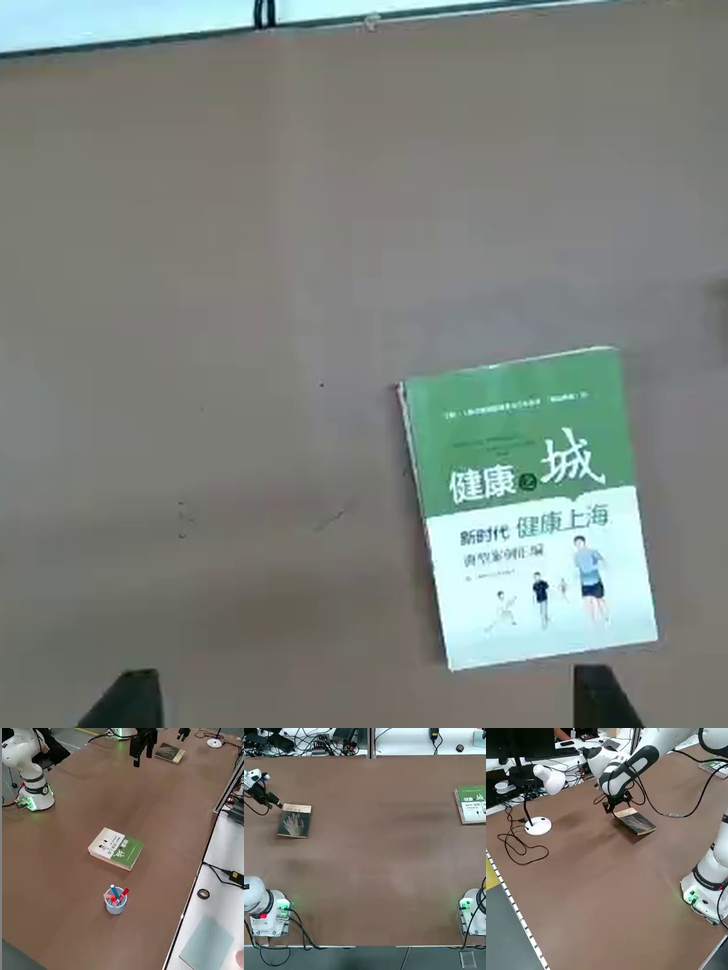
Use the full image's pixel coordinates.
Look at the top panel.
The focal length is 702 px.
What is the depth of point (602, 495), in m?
0.56
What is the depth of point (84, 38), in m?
0.59
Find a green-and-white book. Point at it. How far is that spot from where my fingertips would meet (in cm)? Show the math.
Where the fingertips would meet: at (373, 671), depth ~ 15.6 cm
Green-and-white book: at (532, 503), depth ~ 56.3 cm
Forward = object depth - fingertip depth = 56.3 - 15.6 = 40.7 cm
Right of the fingertips ~ 10.5 cm
Down from the fingertips ~ 0.7 cm
Total distance = sqrt(forward**2 + right**2 + down**2) = sqrt(40.7**2 + 10.5**2 + 0.7**2) = 42.0 cm
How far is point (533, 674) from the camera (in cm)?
60.5
